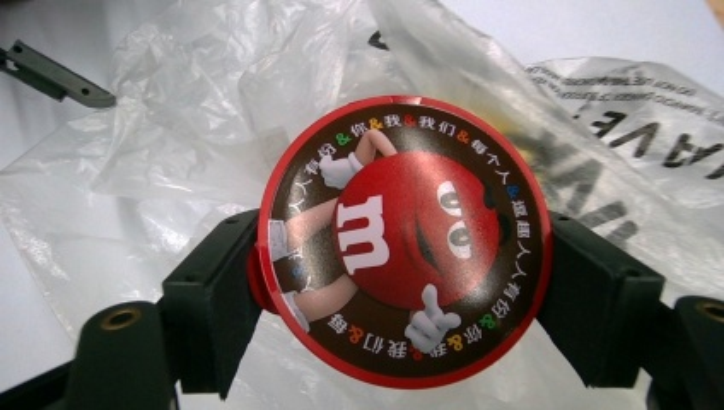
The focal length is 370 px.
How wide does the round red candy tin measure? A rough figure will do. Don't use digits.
Seven centimetres.
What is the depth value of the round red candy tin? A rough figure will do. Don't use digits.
Eight centimetres.
